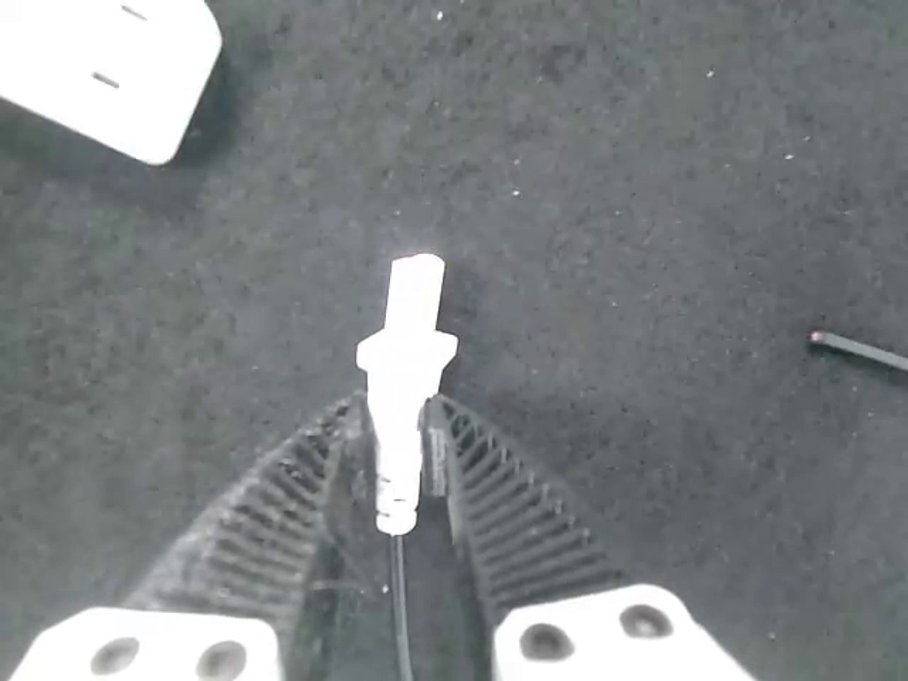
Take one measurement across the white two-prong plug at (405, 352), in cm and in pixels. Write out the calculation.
Real span ≈ 4.3 cm
Endpoints: (377, 473), (429, 254)
Apparent span = √((429 − 377)² + (473 − 254)²) = 225 px
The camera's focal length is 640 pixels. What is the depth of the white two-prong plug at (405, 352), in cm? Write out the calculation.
Depth = focal length × real span / apparent span = 640 × 4.3 / 225 = 12.2 cm
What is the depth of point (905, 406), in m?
0.143
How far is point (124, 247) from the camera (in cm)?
12.4
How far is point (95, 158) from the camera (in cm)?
12.2
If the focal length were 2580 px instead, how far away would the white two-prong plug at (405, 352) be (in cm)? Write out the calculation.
Depth = focal length × real span / apparent span = 2580 × 4.3 / 225 = 49.3 cm
